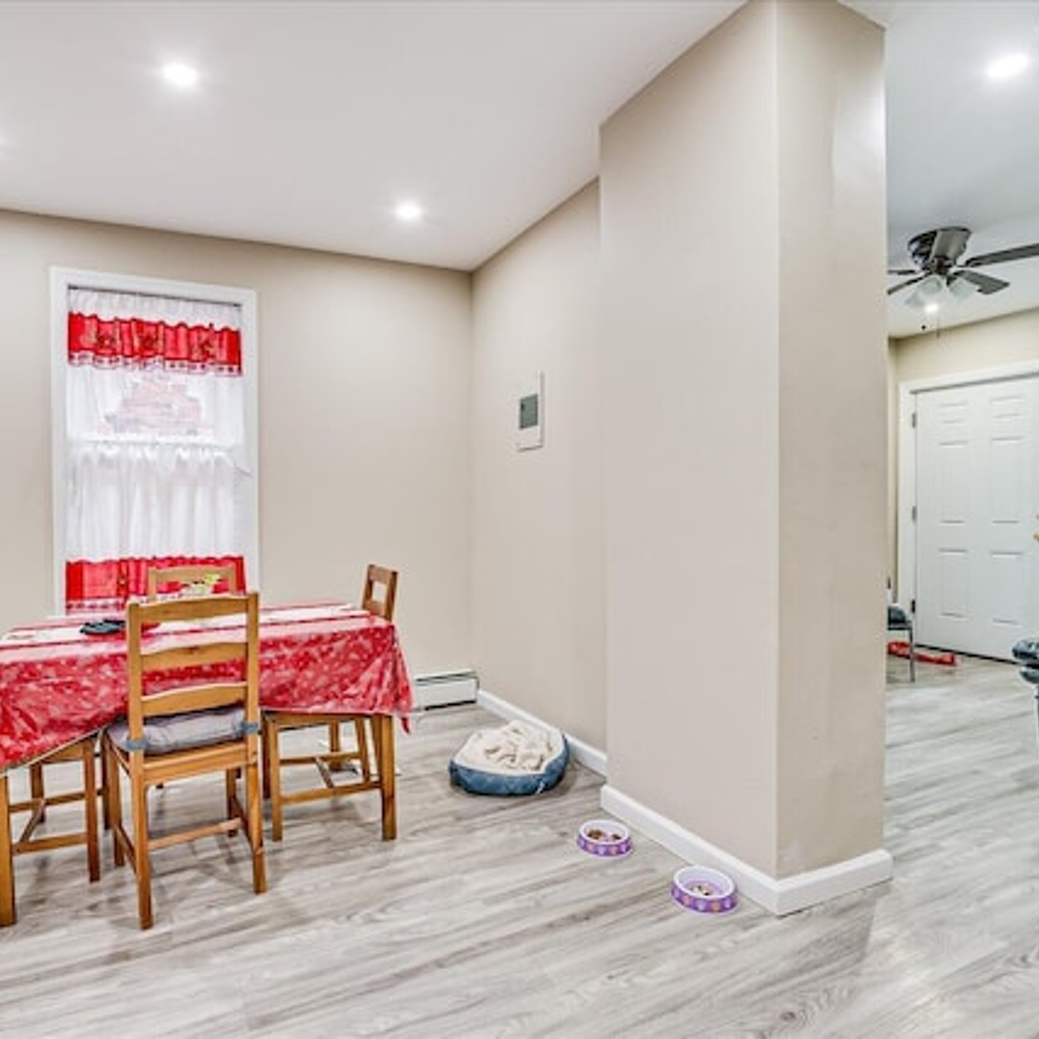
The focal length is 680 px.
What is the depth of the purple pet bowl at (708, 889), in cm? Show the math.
Edge pixels: (671, 890), (737, 890)
Physical size ≈ 20.5 cm
Apparent size = 737 - 671 = 66 px
Depth = focal length × physical size / apparent size = 680 × 20.5 / 66 = 211.2 cm
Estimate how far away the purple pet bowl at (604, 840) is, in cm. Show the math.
Edge pixels: (576, 839), (632, 839)
Physical size ≈ 20.2 cm
Apparent size = 632 - 576 = 56 px
Depth = focal length × physical size / apparent size = 680 × 20.2 / 56 = 245.3 cm
